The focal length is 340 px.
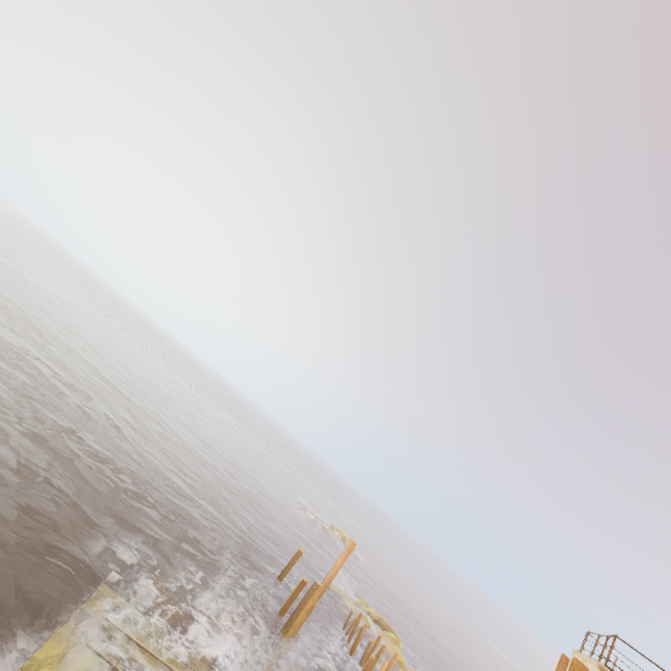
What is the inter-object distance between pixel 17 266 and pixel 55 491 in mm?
68341

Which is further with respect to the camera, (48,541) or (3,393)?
(3,393)

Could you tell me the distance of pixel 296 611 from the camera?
1625 centimetres

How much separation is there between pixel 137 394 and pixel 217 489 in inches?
726

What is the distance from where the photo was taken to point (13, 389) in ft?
66.7

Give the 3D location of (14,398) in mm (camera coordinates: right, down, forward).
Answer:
(-18647, 3681, 19469)

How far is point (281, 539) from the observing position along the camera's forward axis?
32.7 metres

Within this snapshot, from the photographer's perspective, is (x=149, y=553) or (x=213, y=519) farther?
(x=213, y=519)

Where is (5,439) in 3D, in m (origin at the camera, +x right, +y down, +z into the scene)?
(-15.39, 4.87, 15.66)

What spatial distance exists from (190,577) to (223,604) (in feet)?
6.74

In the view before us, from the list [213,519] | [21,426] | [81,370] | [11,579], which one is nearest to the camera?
[11,579]

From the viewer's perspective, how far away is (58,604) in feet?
34.3

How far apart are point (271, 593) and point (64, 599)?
1311 cm

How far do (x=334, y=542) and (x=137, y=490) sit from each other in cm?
3420

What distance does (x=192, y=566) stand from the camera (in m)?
17.6

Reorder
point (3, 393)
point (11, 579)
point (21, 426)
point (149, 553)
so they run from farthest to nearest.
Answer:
1. point (3, 393)
2. point (21, 426)
3. point (149, 553)
4. point (11, 579)

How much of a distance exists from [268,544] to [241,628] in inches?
532

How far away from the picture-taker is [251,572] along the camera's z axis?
71.6 ft

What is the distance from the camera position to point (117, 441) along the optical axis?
81.5 feet

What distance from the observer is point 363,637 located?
2367 centimetres

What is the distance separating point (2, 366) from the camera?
72.3 ft

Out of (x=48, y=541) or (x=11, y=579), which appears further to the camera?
(x=48, y=541)

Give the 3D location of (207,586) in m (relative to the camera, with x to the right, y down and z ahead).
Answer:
(-6.43, 12.57, 16.80)
